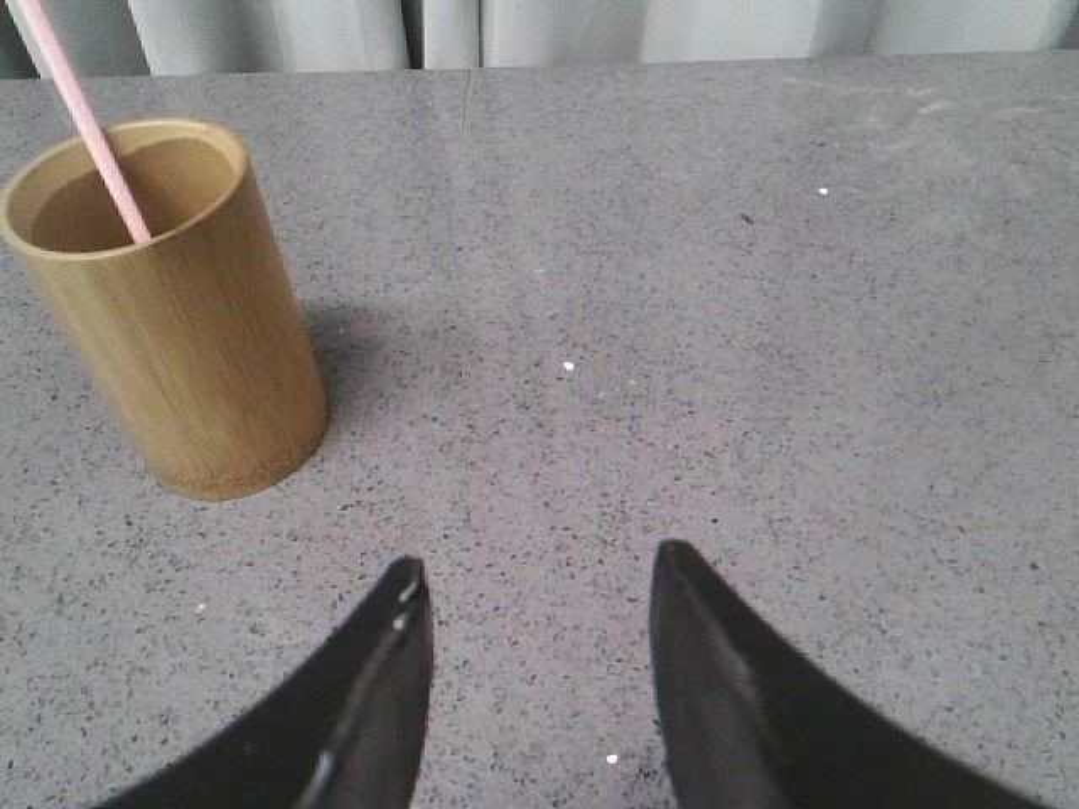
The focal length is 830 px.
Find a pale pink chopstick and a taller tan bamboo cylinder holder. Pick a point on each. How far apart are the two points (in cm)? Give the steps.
Pale pink chopstick: pixel (58, 63), depth ≈ 28.1 cm
Taller tan bamboo cylinder holder: pixel (181, 321), depth ≈ 27.3 cm
Difference in the image plane ≈ 9.8 cm
Depth difference = 28.1 − 27.3 = 0.8 cm
Straight-line distance = √(difference in the image plane² + depth difference²) = √(9.8² + 0.8²) = 9.8 cm
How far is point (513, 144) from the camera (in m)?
0.53
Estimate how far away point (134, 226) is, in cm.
30.4
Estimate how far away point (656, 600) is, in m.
0.10
